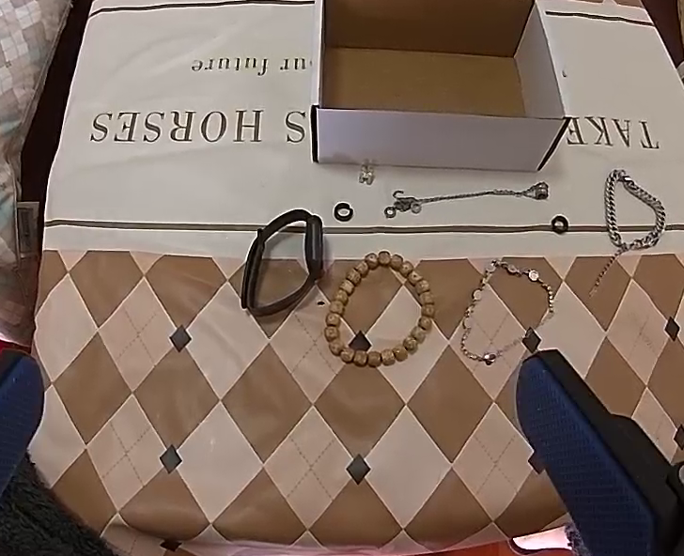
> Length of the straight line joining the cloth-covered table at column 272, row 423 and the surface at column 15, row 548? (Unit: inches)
7.2
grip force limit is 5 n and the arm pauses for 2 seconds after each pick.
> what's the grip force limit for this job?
5 n
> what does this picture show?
several bracelets, a few small rings and other bits of jewelry are laid out in front of an open box, with dark blue gripper fingers at the sides.
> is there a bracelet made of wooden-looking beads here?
yes, there's a round one with light brown beads.
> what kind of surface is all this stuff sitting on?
it's on a table covered with a cream and brown diamond-patterned cloth.
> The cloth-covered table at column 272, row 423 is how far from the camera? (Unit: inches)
14.5
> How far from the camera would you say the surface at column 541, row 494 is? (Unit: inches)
14.1
